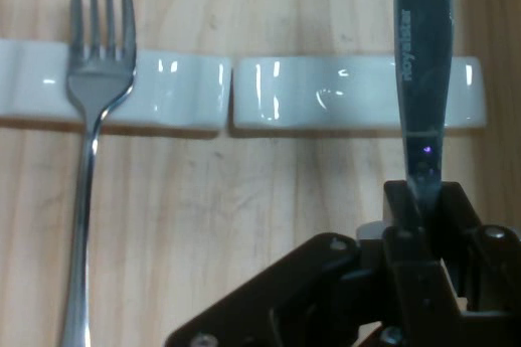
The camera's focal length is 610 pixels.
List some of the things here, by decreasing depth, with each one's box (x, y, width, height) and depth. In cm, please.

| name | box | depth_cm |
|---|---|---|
| white ceramic cutlery rest | [233, 55, 253, 75] | 27.0 |
| white ceramic cutlery rest | [0, 39, 231, 92] | 26.2 |
| metal screw | [485, 226, 20, 13] | 13.7 |
| metal screw | [330, 238, 18, 13] | 13.4 |

